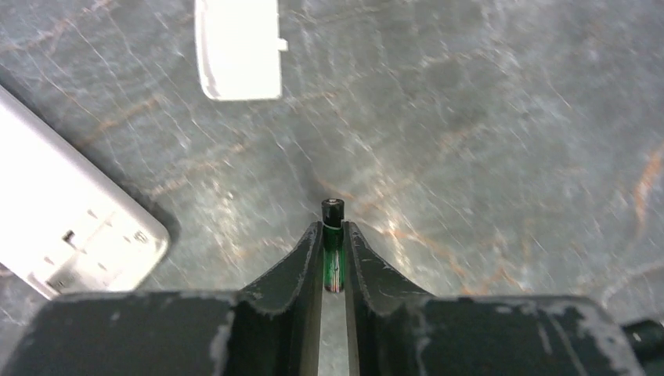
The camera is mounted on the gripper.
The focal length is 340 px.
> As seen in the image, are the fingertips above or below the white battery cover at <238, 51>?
In the image, the fingertips are below the white battery cover at <238, 51>.
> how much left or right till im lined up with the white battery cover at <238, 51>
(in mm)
It's 43mm to the left.
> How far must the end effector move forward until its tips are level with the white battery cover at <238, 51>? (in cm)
6.8cm along the approach axis.
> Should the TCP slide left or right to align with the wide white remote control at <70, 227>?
I'd say left.
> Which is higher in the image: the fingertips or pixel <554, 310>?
The fingertips are higher in the image.
